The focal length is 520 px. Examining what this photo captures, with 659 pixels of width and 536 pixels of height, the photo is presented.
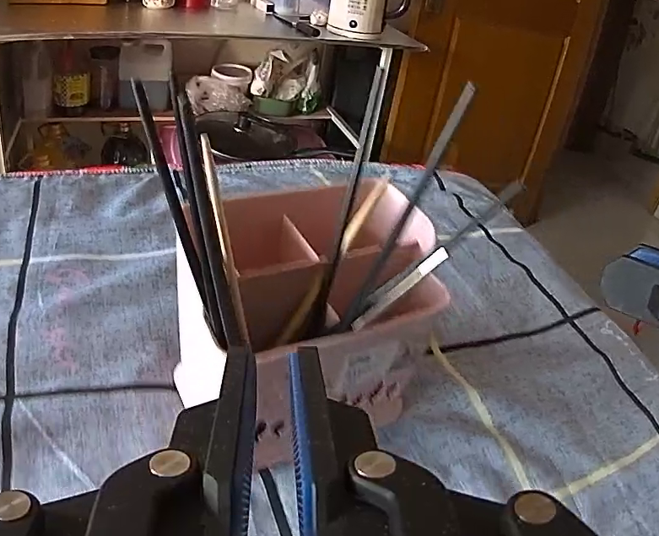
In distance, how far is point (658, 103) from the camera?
3.230 metres

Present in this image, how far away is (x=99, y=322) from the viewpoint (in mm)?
372

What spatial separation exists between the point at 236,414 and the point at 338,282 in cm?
21.4

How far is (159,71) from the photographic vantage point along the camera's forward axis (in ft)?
4.559

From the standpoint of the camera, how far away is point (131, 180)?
0.541 meters

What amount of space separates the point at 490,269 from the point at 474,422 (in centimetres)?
21.0

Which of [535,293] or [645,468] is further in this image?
[535,293]

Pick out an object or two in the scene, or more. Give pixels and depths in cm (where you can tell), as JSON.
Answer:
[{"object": "pink utensil holder", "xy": [339, 298]}, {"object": "metal shelf", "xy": [192, 30], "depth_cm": 109.1}]

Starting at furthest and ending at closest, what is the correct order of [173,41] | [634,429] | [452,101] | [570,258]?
[570,258]
[452,101]
[173,41]
[634,429]

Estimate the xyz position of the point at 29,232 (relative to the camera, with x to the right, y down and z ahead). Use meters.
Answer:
(-0.286, -0.030, 0.438)

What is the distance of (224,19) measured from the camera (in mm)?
1236

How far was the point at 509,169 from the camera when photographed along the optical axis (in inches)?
73.63

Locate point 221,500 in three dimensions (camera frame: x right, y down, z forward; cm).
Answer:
(-1.7, 3.8, 7.7)

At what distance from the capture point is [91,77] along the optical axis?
134.0cm

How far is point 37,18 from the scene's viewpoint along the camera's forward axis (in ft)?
3.427

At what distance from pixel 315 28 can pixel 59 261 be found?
3.135 feet

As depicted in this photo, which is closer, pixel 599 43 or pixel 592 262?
pixel 592 262

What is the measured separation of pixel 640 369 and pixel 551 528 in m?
0.466
